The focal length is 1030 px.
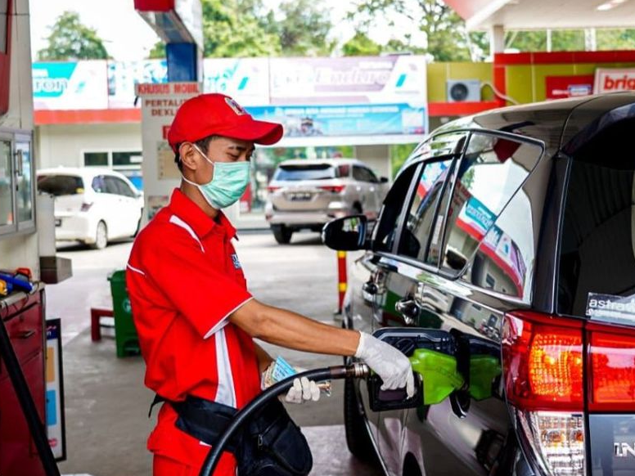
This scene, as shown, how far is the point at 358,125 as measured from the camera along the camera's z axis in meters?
26.8

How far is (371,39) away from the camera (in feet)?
151

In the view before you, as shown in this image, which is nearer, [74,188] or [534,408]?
[534,408]

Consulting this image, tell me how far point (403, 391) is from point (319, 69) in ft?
80.0

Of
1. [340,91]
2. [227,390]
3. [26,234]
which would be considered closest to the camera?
[227,390]

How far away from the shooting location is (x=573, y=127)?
2.61 metres

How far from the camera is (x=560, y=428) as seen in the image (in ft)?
7.60

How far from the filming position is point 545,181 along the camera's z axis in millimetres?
2580

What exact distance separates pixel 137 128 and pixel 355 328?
80.1 ft

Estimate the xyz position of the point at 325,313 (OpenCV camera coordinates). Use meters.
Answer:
(0.09, 0.91, 12.41)

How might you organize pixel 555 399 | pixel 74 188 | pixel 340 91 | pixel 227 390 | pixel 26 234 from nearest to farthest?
pixel 555 399
pixel 227 390
pixel 26 234
pixel 74 188
pixel 340 91

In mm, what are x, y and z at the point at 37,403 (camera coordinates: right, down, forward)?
(-1281, 758, 4769)

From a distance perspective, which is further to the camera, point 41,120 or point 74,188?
point 41,120

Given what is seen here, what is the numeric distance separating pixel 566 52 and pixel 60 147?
1377 centimetres

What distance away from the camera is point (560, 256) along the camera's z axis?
8.01 ft

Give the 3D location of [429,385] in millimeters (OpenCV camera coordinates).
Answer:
(293, 388, 2707)

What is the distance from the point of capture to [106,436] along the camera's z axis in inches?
272

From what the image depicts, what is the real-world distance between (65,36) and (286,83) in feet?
87.2

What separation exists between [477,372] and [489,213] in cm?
52

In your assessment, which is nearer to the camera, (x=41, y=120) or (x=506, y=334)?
(x=506, y=334)

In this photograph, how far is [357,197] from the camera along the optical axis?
2261 cm

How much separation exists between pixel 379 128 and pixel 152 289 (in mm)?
24145

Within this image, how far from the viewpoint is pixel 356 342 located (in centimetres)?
259
